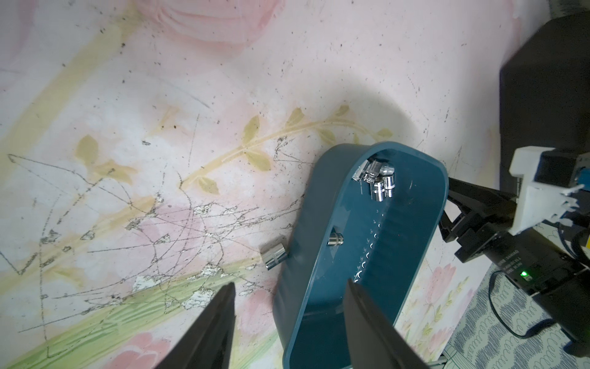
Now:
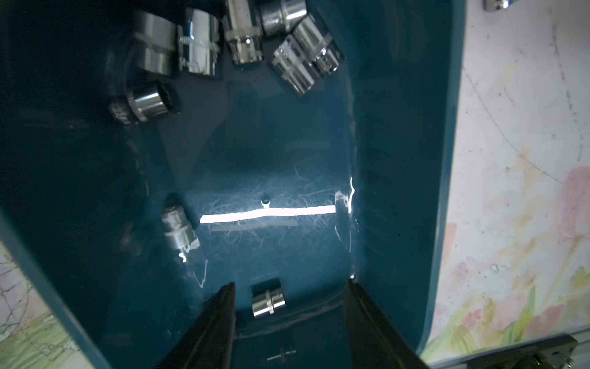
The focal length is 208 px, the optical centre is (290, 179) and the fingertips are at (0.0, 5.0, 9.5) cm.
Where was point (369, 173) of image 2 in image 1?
[383, 243]
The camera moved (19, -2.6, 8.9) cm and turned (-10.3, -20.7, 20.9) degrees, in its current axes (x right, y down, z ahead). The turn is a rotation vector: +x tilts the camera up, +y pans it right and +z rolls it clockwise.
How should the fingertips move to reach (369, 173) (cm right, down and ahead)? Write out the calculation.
Match in image 1: (383, 243)
Lens distortion: small
Without the rotation = (383, 243) rotated by (10.3, 20.7, -20.9) degrees = (507, 154)
Parallax in x = 507 - 369 = 138 px
Pixels from centre = 507 - 290 = 217 px
Depth = (focal length · move right - pixels from centre · move ahead) / parallax = (208 · 19 - 217 · 8.9) / 138 = (3952 - 1931.3) / 138 = 2020.7 / 138 = 14.6 cm
Right of the camera = (x - centre x) · depth / focal length = (369 - 290) · 14.6 / 208 = 5.5 cm
Down from the camera = (y - centre y) · depth / focal length = (173 - 179) · 14.6 / 208 = -0.4 cm
From the fingertips = (right, down, depth) - fingertips = (5.5, -0.4, 14.6) - (0.0, 5.0, 9.5) = (5.5, -5.4, 5.1) cm
Would the fingertips close on that exact spot? no
